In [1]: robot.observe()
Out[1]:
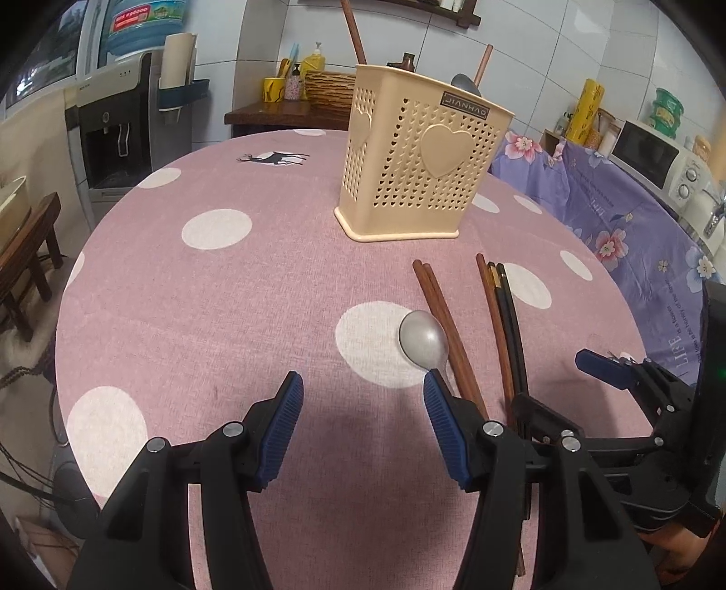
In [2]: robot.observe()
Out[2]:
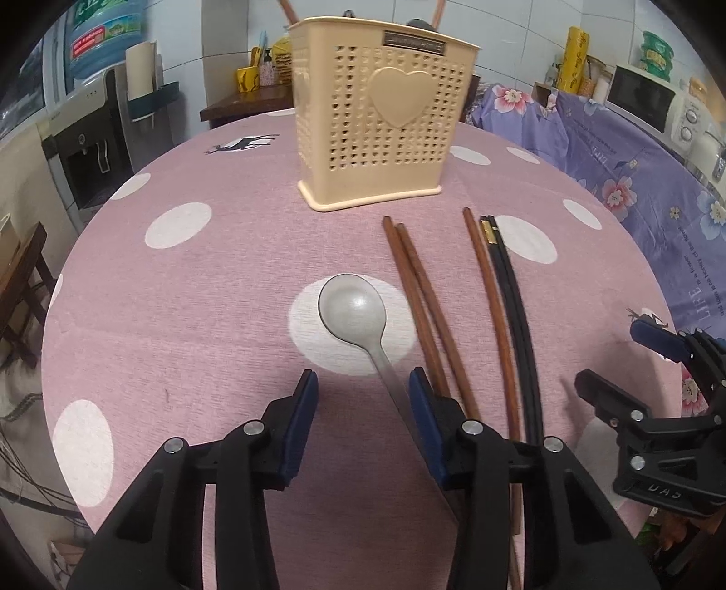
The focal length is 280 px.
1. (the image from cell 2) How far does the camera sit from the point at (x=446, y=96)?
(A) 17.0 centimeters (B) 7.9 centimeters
(A) 17.0 centimeters
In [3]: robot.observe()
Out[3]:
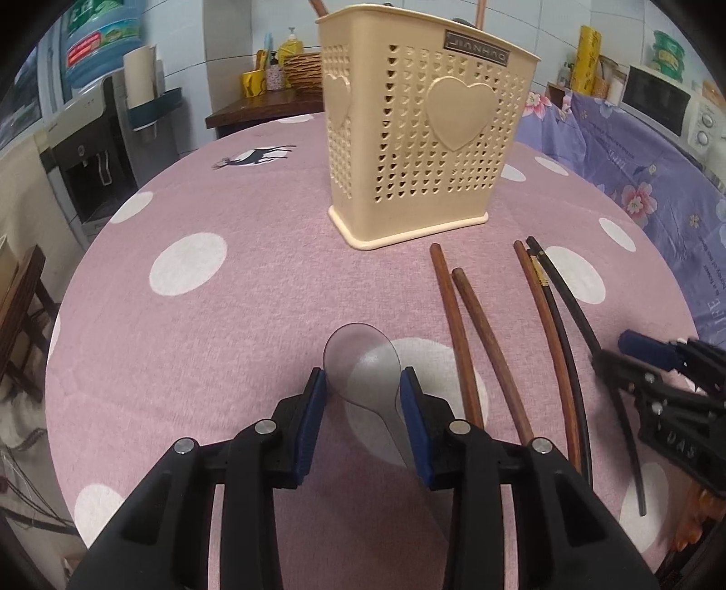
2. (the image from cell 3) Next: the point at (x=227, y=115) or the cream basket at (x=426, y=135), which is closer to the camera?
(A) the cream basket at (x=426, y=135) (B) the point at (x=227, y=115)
(A) the cream basket at (x=426, y=135)
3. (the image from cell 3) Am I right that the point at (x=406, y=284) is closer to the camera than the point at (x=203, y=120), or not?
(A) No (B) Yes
(B) Yes
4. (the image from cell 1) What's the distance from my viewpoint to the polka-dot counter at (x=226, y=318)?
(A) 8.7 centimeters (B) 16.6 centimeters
(B) 16.6 centimeters
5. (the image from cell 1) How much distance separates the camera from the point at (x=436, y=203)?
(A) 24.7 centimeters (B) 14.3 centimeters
(A) 24.7 centimeters
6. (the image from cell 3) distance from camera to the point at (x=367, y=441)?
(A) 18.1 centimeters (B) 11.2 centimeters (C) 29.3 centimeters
(B) 11.2 centimeters
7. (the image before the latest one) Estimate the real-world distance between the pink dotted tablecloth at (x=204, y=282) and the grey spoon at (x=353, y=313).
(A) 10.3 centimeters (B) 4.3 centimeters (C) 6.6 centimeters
(A) 10.3 centimeters
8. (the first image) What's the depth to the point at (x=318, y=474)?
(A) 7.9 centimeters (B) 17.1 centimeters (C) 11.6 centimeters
(C) 11.6 centimeters
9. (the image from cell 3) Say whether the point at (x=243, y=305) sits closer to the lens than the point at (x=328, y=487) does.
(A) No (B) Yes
(A) No
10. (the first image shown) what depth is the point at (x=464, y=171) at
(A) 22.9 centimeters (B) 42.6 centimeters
(A) 22.9 centimeters
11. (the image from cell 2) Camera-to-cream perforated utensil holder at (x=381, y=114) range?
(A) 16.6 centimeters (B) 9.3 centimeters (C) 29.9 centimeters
(A) 16.6 centimeters
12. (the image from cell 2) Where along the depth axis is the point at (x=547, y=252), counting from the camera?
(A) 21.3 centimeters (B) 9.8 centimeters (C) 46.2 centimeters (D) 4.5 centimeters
(A) 21.3 centimeters
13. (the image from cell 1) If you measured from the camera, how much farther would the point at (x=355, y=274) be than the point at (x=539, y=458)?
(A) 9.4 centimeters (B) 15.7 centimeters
(B) 15.7 centimeters
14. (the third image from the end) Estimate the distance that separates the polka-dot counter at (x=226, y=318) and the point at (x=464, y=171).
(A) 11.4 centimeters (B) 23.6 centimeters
(B) 23.6 centimeters
